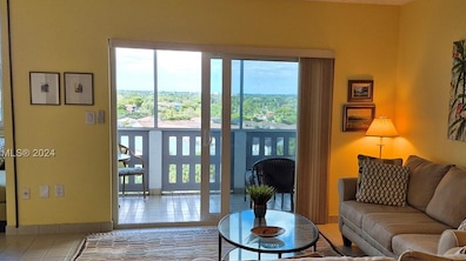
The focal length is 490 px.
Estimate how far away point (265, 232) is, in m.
3.52
